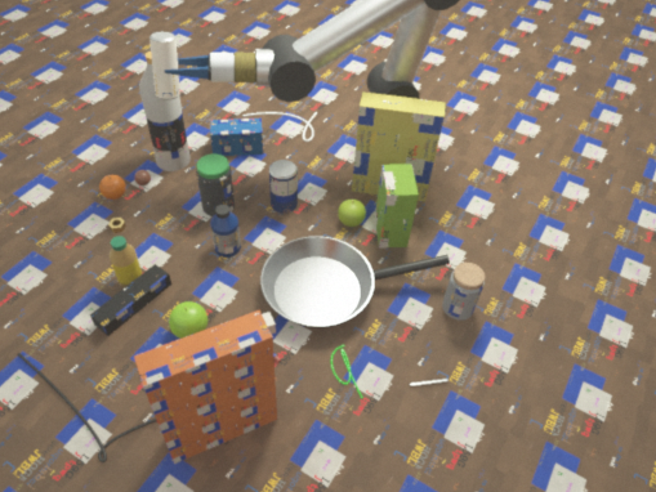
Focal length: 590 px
closer one (the surface at x=179, y=472, the box at x=236, y=137) = the surface at x=179, y=472
viewer distance to the can at x=284, y=186 = 1.4 m
range the can at x=284, y=186 to the surface at x=8, y=444 = 0.7 m
further back: the surface at x=67, y=456 or the surface at x=164, y=110 = the surface at x=164, y=110
